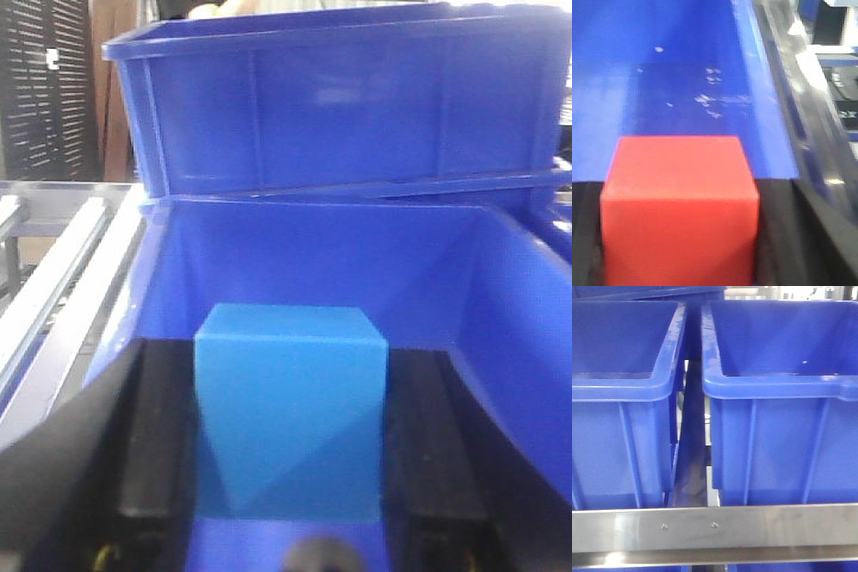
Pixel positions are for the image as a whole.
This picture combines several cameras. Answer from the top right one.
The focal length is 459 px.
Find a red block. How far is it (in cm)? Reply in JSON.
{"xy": [680, 204], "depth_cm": 9.4}
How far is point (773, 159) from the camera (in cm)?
30.7
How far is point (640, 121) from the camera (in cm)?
58.1
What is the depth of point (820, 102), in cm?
61.2
